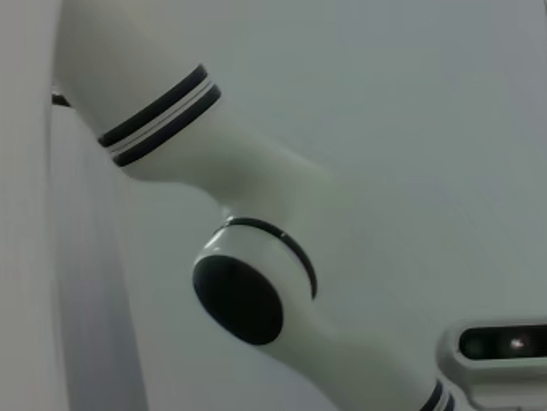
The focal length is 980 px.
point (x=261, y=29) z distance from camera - 85.6 centimetres
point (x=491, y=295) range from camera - 82.6 centimetres
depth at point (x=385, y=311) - 83.8 centimetres
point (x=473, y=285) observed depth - 82.9 centimetres
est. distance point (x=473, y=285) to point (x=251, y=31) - 29.0 centimetres
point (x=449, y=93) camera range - 83.6 centimetres
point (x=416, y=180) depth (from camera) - 83.7 centimetres
